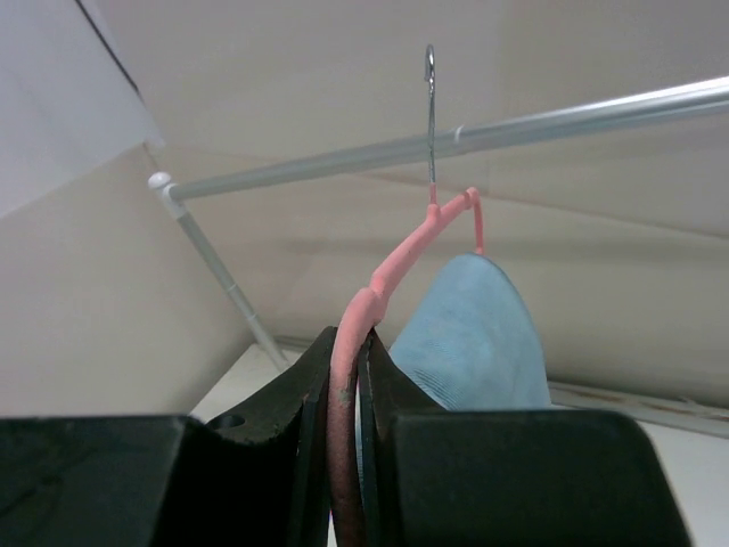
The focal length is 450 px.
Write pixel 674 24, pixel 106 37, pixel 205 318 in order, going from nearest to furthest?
pixel 674 24 < pixel 106 37 < pixel 205 318

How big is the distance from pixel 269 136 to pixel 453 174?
0.286 meters

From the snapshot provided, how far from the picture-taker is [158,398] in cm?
100.6

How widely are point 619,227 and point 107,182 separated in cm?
87.0

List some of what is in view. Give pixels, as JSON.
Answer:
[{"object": "pink hanger", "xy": [399, 258]}]

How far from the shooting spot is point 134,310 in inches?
36.88

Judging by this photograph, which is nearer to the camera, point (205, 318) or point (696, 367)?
point (696, 367)

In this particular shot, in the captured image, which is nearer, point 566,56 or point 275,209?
point 566,56

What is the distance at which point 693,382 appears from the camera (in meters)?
0.589

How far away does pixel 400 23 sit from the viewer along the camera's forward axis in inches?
18.86

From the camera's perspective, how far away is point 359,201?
70.8 centimetres

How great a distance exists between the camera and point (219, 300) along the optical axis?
1.103 metres

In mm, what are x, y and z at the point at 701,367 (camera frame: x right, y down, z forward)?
(428, 116, 570)

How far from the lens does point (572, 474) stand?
1.21 inches

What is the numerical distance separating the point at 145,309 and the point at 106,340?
9.6 centimetres

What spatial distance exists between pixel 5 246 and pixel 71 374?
264 millimetres

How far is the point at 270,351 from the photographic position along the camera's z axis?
76.5cm

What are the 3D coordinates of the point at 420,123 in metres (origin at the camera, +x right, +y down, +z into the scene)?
(0.065, -0.183, 0.539)
